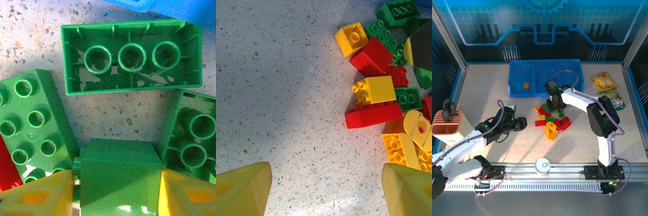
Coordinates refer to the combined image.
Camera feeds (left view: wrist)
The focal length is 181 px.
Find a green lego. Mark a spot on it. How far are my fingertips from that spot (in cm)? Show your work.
Where the fingertips would meet: pixel (115, 178), depth ≈ 9.3 cm
Green lego: pixel (119, 168), depth ≈ 8.4 cm
Ahead = object depth − fingertip depth = 8.4 − 9.3 = -0.9 cm
Right of the fingertips ≈ 0.2 cm
Down from the fingertips ≈ -0.9 cm
Distance = √(ahead² + right² + down²) = √((-0.9)² + 0.2² + (-0.9)²) = 1.3 cm
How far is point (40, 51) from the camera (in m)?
0.11
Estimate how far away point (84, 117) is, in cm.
11.2
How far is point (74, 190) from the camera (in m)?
0.09
